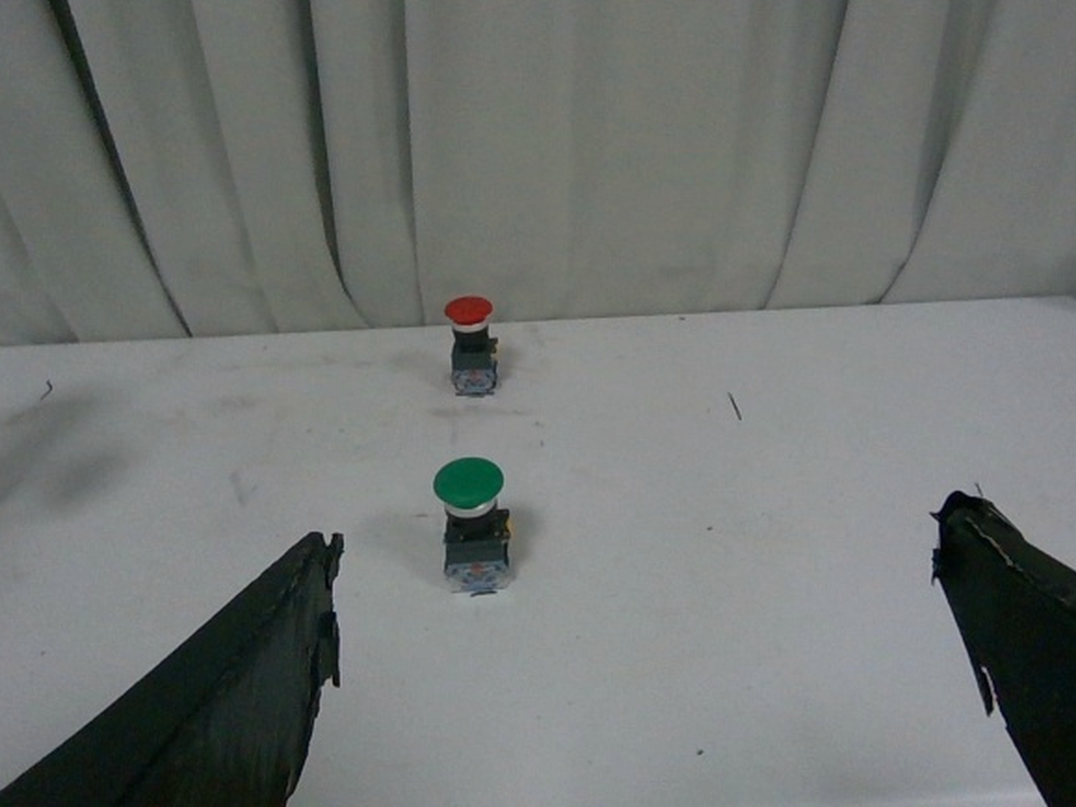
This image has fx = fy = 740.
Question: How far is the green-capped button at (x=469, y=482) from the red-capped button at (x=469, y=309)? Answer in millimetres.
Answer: 214 mm

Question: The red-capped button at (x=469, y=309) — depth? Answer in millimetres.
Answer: Estimated at 587 mm.

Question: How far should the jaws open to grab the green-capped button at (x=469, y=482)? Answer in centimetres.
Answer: Around 3.8 cm across.

